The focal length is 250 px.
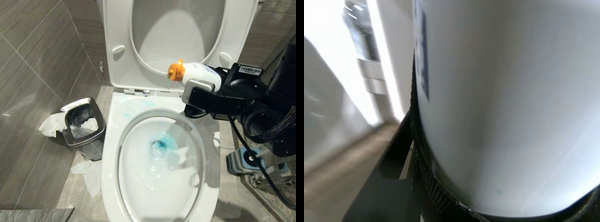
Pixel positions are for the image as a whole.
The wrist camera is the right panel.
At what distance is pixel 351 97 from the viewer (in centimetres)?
30.8

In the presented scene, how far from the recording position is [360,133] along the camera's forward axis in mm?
325

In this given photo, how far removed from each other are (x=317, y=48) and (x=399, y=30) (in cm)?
9.6

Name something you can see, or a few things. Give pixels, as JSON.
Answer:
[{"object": "white bottle", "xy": [536, 97]}]

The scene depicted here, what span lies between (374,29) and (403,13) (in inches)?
1.65

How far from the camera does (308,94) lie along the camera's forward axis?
282 millimetres

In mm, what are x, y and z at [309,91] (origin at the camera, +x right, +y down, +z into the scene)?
(-159, -21, 282)

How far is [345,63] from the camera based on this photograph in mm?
296

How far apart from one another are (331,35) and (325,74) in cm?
4.4

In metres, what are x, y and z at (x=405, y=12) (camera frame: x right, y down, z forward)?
(-0.046, -0.096, 0.250)

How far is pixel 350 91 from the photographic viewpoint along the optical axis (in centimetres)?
30.6

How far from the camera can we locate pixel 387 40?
271 millimetres

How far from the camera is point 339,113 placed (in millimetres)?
304

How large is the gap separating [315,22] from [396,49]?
9.0 centimetres

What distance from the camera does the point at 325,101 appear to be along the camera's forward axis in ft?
0.96
